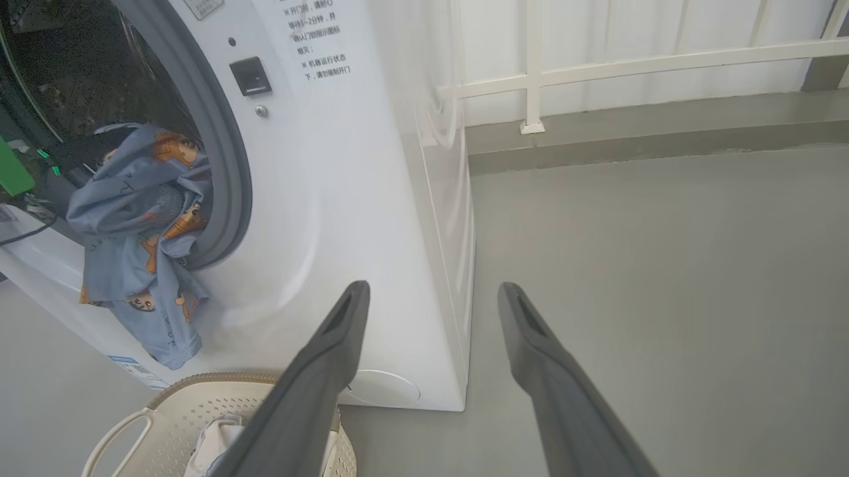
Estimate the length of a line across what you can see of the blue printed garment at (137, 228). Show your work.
Physical size ≈ 23.3 cm
Edge pixels: (134, 338), (141, 124)
Size in pixels = √((141 − 134)² + (338 − 124)²) = 214 px
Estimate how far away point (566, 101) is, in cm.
103.8
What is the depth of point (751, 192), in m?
0.730
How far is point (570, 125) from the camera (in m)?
1.029
